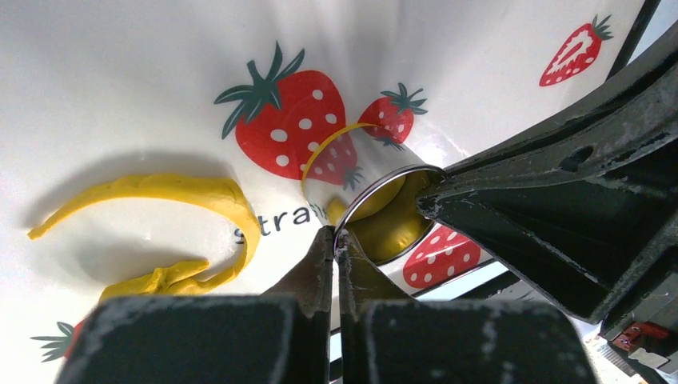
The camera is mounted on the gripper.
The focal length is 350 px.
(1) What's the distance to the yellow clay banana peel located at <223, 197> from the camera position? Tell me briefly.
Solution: Roughly 13.6 cm from the viewpoint.
